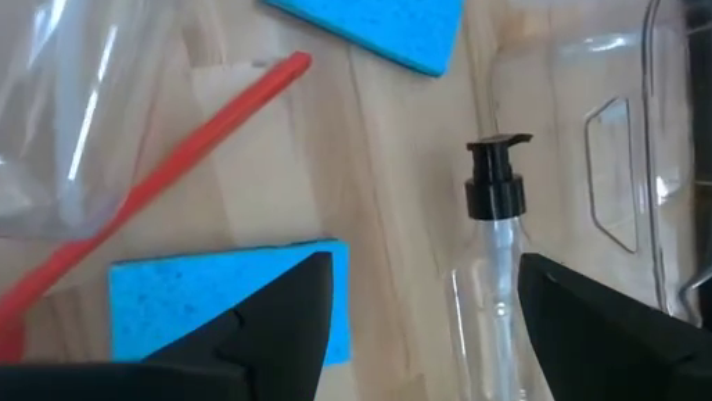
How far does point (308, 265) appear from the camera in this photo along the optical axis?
0.097 metres

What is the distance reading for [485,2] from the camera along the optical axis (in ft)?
0.941

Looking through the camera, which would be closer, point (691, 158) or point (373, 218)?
point (373, 218)

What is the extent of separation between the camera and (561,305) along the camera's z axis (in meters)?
0.083

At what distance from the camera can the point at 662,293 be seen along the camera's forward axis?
0.383 meters

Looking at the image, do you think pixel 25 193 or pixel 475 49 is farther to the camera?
pixel 475 49

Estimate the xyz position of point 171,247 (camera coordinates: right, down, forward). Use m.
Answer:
(-0.091, 0.023, 0.228)

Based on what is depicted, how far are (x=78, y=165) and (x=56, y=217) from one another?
2.5 centimetres

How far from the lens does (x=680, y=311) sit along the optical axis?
1.296 ft

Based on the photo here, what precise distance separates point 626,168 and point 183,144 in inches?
13.06

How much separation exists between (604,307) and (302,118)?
20.0 centimetres

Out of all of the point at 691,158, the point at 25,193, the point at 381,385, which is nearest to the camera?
the point at 25,193

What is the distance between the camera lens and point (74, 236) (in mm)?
211

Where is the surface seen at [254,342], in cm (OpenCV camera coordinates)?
(-1.4, 2.0, 6.5)

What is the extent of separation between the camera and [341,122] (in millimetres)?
257

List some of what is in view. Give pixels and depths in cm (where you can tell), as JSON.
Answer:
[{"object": "red brush handle", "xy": [150, 178], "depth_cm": 21.7}, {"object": "pump bottle", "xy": [495, 206], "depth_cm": 23.0}, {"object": "blue sponge", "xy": [233, 294]}]

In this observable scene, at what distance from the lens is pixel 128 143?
21.7 centimetres

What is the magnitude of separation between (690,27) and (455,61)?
24.6cm
